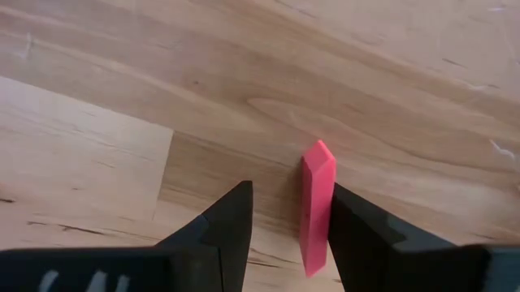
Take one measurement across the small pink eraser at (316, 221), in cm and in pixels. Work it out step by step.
Real size ≈ 5.0 cm
Edges: (315, 273), (319, 141)
Size in the image = √((319 − 315)² + (273 − 141)²) = 132 px
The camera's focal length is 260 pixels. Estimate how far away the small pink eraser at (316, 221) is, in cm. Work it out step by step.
Distance = focal length × real size ÷ size in the image = 260 × 5.0 ÷ 132 = 9.8 cm
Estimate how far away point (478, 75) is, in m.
0.093
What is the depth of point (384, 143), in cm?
10.0
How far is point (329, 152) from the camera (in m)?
0.092
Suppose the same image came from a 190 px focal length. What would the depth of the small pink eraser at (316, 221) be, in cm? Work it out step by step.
Distance = focal length × real size ÷ size in the image = 190 × 5.0 ÷ 132 = 7.2 cm
